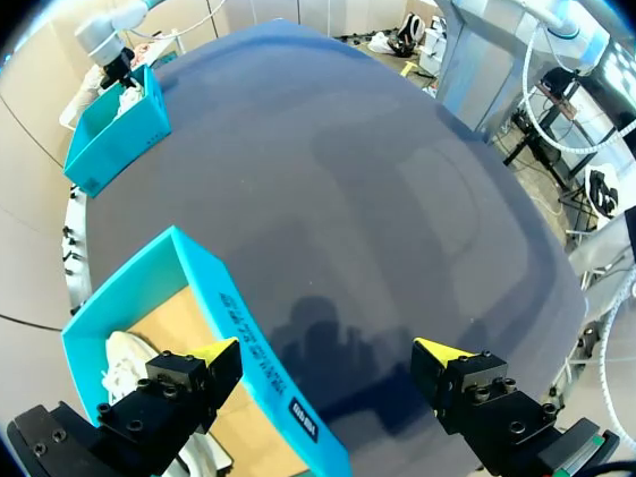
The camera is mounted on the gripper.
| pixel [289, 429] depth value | 0.167 m |
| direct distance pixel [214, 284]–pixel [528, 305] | 0.539 m |
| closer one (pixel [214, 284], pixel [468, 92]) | pixel [214, 284] |
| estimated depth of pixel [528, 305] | 0.317 m |
